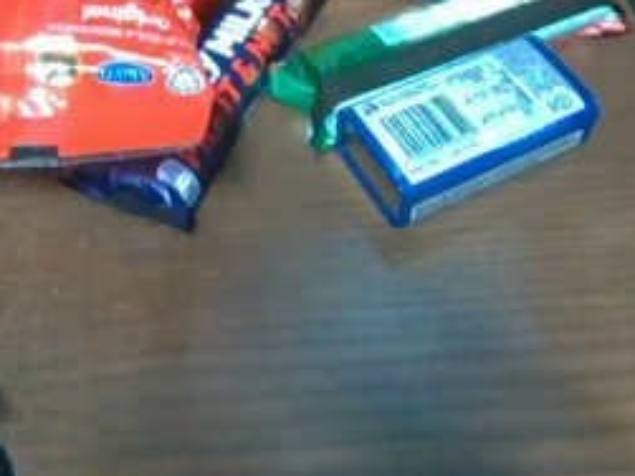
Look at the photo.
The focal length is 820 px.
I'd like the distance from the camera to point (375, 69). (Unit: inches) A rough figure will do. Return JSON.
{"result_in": 10}
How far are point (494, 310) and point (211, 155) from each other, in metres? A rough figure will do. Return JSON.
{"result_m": 0.10}
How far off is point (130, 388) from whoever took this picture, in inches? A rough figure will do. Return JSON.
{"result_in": 9}
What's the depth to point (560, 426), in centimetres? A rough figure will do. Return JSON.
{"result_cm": 22}
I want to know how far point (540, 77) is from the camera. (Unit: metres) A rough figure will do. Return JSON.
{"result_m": 0.26}
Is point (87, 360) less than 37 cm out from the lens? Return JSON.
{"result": true}
